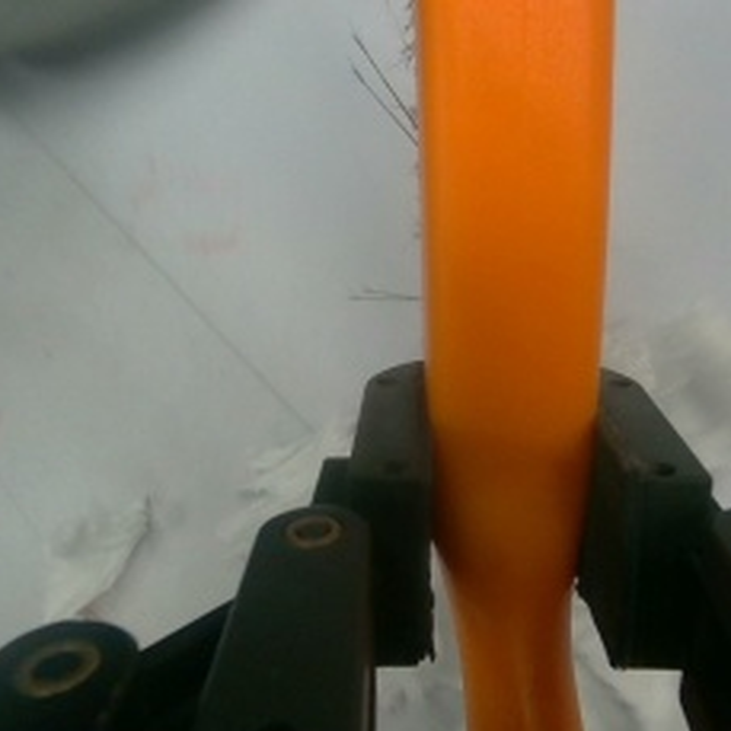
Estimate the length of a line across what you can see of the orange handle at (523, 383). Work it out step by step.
Actual span ~ 2.1 cm
Opposite edges: (429, 383), (595, 383)
Span in pixels = 595 - 429 = 166 px
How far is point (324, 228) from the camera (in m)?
0.23
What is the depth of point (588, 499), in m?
0.09
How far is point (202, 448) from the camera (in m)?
0.22
